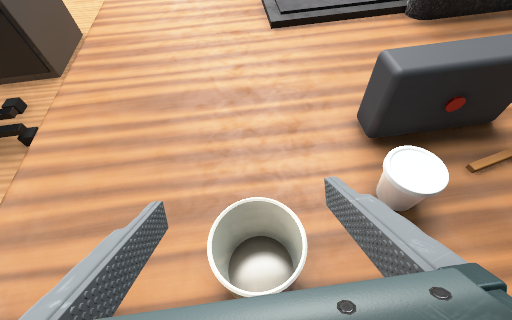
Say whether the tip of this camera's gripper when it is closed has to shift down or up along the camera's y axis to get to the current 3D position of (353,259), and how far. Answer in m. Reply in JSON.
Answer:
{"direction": "down", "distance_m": 0.087}

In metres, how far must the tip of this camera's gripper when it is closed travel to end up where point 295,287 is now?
0.156

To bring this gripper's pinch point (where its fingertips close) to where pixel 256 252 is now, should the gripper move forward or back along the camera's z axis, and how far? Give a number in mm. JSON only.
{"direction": "forward", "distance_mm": 111}

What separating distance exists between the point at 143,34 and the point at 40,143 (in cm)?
37.9

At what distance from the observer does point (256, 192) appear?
0.373 m

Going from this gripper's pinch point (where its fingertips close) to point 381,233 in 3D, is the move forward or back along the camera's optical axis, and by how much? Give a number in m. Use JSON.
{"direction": "back", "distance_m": 0.088}

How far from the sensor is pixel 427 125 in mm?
406

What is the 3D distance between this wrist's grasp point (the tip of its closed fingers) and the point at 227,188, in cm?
17.8

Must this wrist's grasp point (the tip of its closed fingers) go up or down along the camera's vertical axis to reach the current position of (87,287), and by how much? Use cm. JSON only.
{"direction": "down", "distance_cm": 1.9}

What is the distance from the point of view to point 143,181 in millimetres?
395

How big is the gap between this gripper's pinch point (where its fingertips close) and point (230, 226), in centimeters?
7.9

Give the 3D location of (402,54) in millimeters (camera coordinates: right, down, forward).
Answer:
(194, -139, 337)

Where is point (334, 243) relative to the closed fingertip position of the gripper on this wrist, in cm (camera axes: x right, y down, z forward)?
(10.8, 7.2, 11.9)

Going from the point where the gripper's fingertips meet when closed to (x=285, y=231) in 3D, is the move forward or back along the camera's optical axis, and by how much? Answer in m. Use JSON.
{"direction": "forward", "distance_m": 0.078}

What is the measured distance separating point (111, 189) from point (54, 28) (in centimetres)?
217.6

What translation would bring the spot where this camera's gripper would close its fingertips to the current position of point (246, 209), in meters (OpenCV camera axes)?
(-0.002, 0.017, 0.060)

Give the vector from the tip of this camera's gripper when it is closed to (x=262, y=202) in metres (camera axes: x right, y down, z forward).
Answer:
(0.015, 0.008, 0.051)

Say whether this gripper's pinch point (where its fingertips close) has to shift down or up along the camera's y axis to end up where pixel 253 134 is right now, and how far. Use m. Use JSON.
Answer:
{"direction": "up", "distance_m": 0.079}

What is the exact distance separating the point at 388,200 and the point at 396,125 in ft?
0.427

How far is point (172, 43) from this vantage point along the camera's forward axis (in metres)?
0.634
